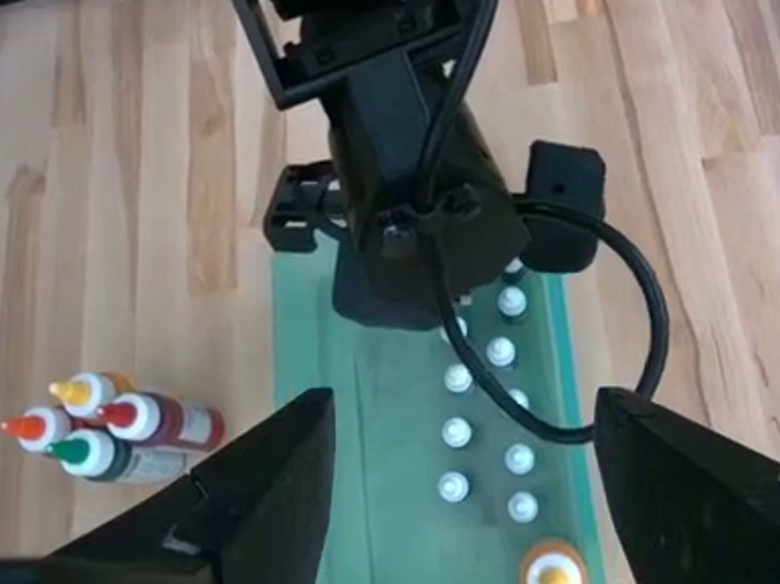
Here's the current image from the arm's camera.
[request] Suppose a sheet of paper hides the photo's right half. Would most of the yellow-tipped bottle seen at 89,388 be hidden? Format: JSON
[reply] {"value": "no"}
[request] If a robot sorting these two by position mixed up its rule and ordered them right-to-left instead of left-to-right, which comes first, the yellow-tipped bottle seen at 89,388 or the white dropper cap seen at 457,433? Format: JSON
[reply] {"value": "the white dropper cap"}
